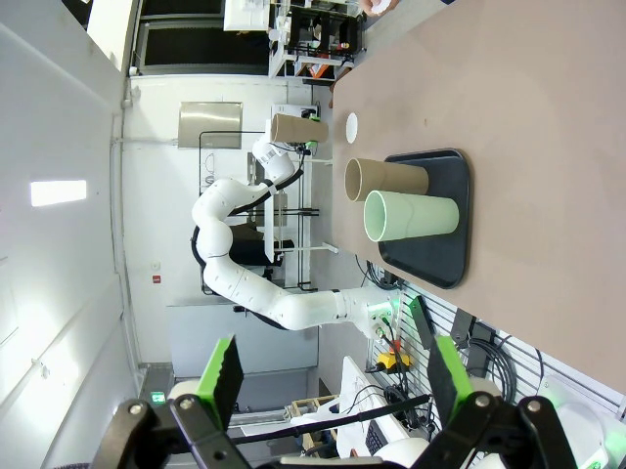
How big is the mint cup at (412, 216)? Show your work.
Real size ≈ 17.4 cm
Opposite edges: (364, 216), (458, 216)
Apparent size = 458 - 364 = 94 px
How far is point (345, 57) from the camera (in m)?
2.954
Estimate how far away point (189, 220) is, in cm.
427.2
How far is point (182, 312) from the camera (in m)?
4.024
